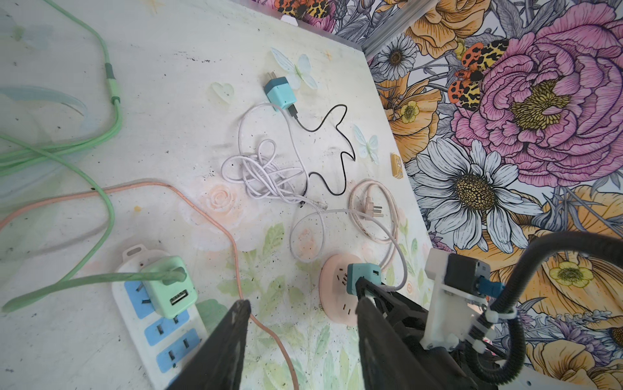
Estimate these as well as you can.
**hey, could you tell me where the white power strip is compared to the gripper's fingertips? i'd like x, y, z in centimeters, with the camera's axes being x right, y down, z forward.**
-12.1, 7.7, 10.2

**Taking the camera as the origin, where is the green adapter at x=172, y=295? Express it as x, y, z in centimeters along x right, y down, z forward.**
-10.1, 7.8, 16.9

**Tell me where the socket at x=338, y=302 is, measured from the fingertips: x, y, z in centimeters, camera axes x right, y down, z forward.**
5.4, 11.4, 24.3

